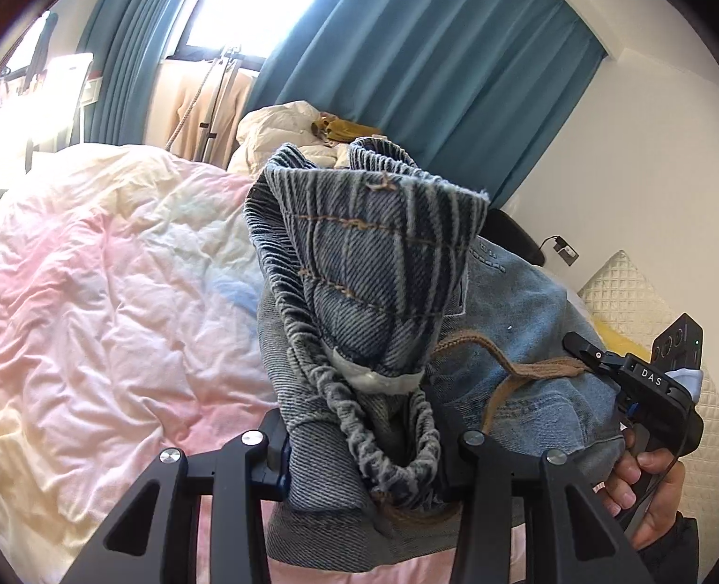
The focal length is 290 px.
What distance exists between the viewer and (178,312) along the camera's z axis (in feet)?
1.05

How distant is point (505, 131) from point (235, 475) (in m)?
2.00

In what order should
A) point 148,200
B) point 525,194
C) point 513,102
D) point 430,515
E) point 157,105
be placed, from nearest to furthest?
1. point 430,515
2. point 148,200
3. point 157,105
4. point 513,102
5. point 525,194

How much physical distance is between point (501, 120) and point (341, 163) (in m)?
1.15

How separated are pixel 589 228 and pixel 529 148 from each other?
0.74m

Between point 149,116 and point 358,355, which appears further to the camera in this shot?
point 149,116

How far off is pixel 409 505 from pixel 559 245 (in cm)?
170.4

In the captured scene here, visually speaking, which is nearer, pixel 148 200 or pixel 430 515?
pixel 430 515

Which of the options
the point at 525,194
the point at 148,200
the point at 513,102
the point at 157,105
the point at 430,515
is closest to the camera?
the point at 430,515

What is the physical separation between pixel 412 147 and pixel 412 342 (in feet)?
5.58

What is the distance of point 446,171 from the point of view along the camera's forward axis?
64.61 inches

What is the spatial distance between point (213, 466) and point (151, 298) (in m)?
0.34

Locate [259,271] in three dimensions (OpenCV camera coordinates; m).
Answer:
(-0.167, -0.035, 0.460)

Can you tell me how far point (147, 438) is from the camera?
0.20 meters

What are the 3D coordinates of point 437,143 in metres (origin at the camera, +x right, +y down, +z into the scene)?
(0.445, -0.865, 1.470)

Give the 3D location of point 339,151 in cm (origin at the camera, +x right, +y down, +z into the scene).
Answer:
(-8.4, -58.1, 108.9)

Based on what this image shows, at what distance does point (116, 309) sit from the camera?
267 millimetres

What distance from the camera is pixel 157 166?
0.46 metres

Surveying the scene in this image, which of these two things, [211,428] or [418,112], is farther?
[418,112]

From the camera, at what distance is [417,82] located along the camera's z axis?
124.0 cm

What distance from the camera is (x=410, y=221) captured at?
6.8 centimetres

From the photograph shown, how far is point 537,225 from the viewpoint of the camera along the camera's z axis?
152.6cm

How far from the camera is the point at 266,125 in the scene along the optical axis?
996 millimetres
